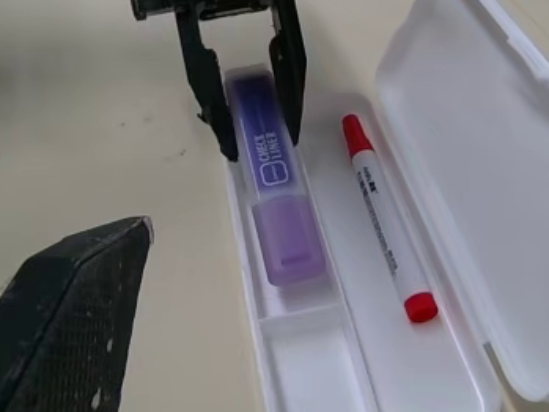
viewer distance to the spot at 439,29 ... 295 millimetres
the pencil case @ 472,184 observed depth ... 271 millimetres
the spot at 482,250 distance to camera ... 268 millimetres
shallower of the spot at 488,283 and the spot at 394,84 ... the spot at 488,283
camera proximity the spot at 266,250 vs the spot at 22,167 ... the spot at 266,250
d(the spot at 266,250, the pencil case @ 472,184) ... 96 millimetres
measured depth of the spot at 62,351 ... 70 millimetres
